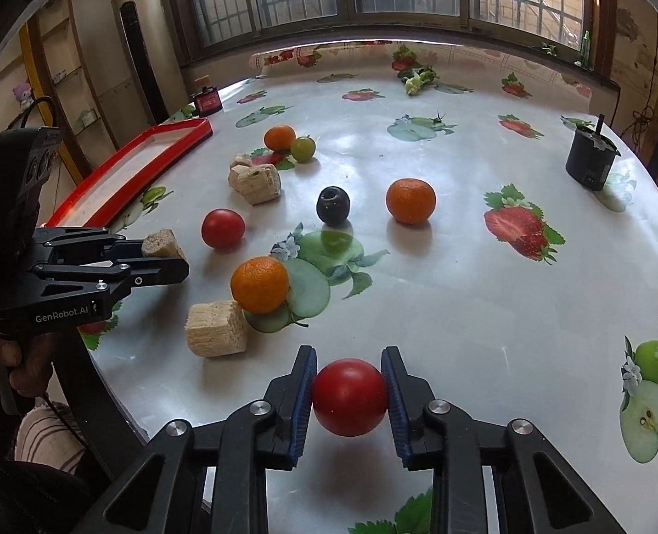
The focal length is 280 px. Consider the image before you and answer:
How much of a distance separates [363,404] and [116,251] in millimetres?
195

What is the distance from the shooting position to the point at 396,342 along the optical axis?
0.15 m

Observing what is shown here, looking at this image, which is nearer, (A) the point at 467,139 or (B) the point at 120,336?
(B) the point at 120,336

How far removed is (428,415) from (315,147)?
0.27 meters

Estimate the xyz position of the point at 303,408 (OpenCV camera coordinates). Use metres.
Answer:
(-0.009, 0.046, 0.084)

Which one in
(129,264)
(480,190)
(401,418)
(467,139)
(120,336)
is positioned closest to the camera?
(401,418)

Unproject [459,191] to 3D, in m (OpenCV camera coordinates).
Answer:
(0.112, -0.066, 0.220)

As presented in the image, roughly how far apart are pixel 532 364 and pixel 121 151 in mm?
663

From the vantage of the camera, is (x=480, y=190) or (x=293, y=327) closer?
(x=293, y=327)

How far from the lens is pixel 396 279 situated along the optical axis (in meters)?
0.17

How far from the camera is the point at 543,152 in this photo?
26.4 cm

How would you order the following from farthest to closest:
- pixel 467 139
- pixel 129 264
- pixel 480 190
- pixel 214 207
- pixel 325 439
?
1. pixel 467 139
2. pixel 214 207
3. pixel 480 190
4. pixel 129 264
5. pixel 325 439

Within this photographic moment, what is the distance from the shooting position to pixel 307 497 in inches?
3.84

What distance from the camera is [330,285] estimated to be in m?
0.18

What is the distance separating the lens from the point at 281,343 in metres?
0.16

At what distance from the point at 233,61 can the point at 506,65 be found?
5.787 feet

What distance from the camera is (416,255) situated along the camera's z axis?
18.3 cm

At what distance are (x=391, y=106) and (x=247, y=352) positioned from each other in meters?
0.39

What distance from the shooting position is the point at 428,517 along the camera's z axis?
3.21 inches

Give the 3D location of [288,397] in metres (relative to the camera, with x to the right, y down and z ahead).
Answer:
(-0.013, 0.041, 0.082)

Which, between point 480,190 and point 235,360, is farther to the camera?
point 480,190

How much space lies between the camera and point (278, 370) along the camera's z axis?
145 mm

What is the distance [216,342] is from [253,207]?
0.14 m
